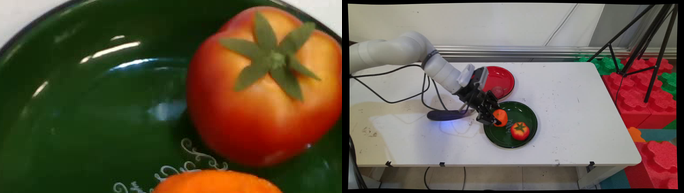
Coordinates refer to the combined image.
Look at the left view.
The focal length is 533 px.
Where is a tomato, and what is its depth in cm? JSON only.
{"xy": [265, 85], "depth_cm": 23.2}
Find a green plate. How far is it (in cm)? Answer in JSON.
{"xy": [55, 166], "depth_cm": 28.0}
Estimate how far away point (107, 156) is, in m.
0.28
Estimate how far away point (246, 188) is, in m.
0.18
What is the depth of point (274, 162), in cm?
25.6
